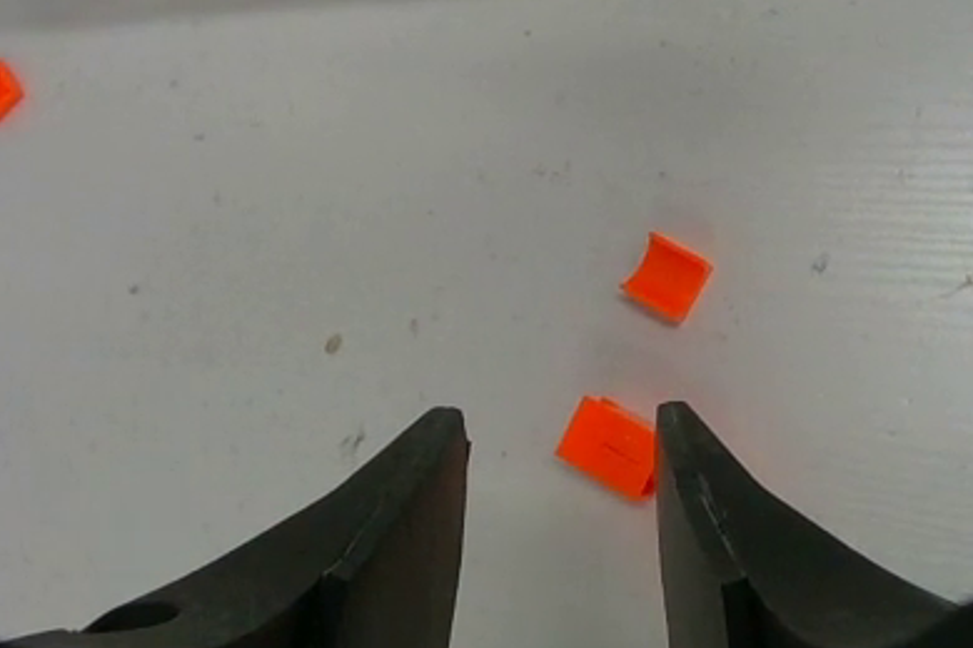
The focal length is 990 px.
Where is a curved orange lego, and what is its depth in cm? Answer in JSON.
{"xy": [669, 280], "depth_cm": 23.7}
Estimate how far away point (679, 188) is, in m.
0.243
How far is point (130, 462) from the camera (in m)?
0.282
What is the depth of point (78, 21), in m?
0.309
